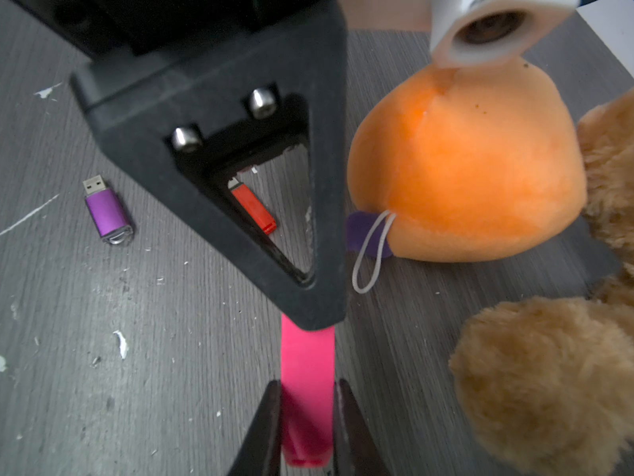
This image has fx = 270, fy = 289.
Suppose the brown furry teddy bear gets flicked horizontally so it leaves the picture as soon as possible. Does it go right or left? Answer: right
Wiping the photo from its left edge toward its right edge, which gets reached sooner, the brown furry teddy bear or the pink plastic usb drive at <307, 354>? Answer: the pink plastic usb drive
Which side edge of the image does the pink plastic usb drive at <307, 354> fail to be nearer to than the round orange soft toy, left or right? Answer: right
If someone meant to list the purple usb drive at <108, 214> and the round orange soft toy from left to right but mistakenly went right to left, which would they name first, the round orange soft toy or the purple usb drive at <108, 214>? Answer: the round orange soft toy
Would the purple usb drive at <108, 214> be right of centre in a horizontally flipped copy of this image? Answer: yes
